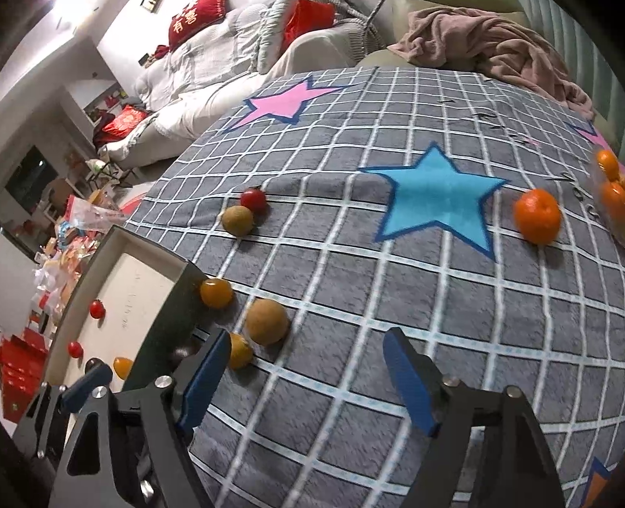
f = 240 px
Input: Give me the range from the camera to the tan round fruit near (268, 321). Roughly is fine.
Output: 130 millimeters
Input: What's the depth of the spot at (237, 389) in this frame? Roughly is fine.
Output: 127 millimeters
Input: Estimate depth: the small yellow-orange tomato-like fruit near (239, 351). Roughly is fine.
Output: 127 millimeters
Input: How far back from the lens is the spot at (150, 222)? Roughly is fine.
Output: 266 millimeters
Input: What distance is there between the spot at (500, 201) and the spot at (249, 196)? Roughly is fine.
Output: 200 millimeters
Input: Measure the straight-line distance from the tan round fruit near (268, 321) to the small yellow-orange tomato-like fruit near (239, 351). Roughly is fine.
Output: 25 millimeters
